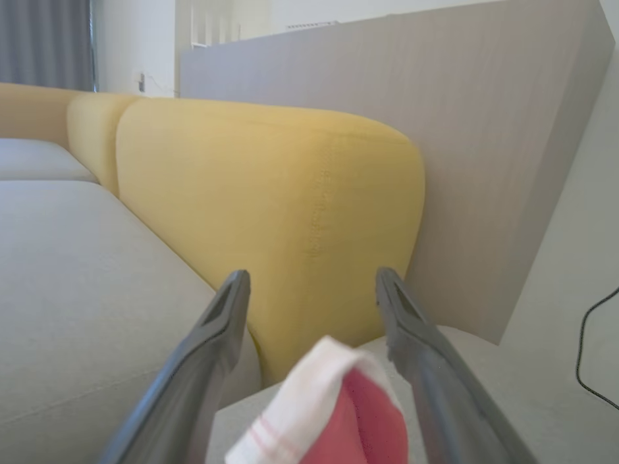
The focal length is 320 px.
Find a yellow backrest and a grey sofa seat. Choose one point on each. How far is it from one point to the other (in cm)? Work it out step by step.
Yellow backrest: at (276, 189), depth: about 48.6 cm
Grey sofa seat: at (48, 303), depth: about 44.8 cm
Offset in the image plane: about 36.4 cm
Depth offset = 48.6 - 44.8 = 3.8 cm
Distance = sqrt(offset in the image plane^2 + depth offset^2) = sqrt(36.4^2 + 3.8^2) = 36.6 cm
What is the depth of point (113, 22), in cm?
207.3
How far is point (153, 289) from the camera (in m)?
0.54
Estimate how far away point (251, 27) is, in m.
1.43
